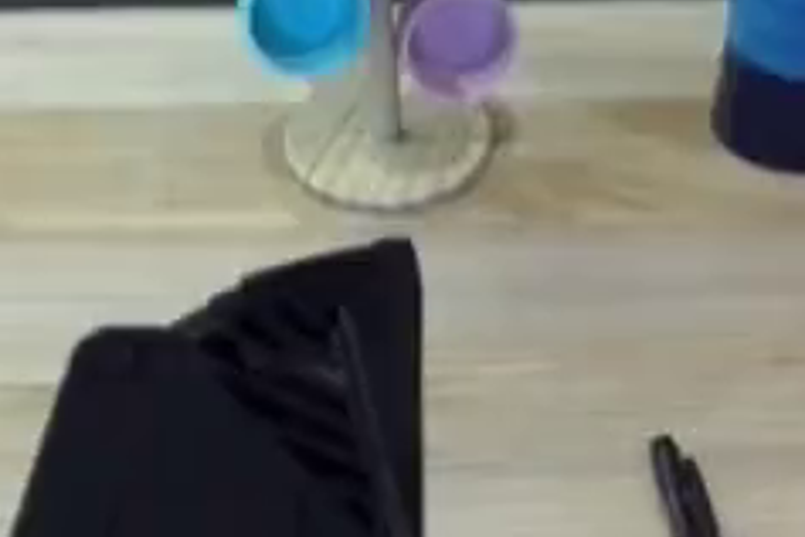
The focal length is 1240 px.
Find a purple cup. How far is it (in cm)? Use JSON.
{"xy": [460, 32], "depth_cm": 57.5}
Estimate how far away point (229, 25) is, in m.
0.702
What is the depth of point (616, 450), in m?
0.479
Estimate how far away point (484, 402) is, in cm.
49.8
